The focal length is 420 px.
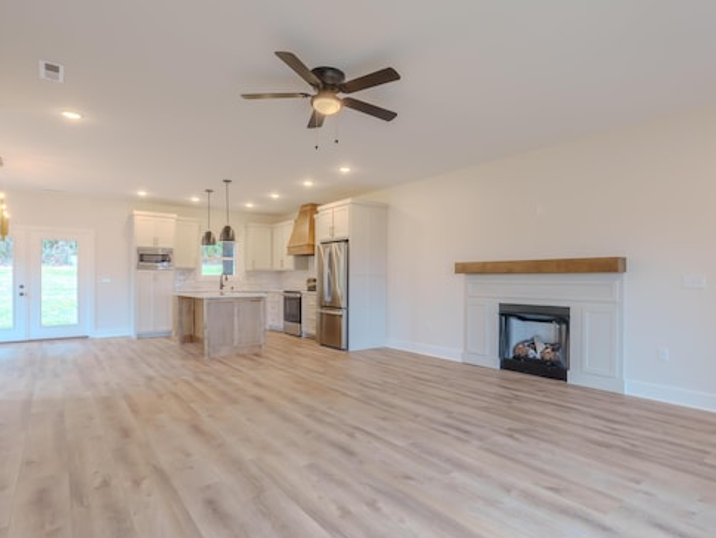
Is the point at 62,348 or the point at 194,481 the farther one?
the point at 62,348

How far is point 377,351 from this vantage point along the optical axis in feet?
22.5

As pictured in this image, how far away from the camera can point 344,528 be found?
6.46ft

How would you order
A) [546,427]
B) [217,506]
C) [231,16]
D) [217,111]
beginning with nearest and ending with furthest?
1. [217,506]
2. [231,16]
3. [546,427]
4. [217,111]

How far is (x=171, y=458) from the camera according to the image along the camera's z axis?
280 cm

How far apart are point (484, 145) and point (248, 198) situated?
5.14 metres

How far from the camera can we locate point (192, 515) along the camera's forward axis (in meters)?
2.12

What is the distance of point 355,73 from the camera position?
3286mm

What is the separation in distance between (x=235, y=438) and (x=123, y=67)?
113 inches

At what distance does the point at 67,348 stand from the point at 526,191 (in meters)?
7.64

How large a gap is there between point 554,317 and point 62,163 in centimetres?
676

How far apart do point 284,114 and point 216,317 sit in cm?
352

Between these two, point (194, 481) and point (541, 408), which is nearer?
point (194, 481)

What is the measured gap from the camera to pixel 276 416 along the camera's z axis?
362 centimetres

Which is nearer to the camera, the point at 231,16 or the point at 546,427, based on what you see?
the point at 231,16

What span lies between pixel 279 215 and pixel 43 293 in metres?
4.93

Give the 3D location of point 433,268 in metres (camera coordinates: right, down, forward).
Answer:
(1.18, 0.00, 6.45)

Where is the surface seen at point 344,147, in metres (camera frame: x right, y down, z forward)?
(-0.14, -1.45, 5.11)

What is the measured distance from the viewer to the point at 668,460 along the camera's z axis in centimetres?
258

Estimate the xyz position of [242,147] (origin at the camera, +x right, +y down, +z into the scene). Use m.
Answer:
(-1.36, -1.45, 5.18)

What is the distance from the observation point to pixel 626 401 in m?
3.86

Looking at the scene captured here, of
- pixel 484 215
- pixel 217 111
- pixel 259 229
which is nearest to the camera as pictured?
pixel 217 111

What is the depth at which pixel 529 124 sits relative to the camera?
4.24 m
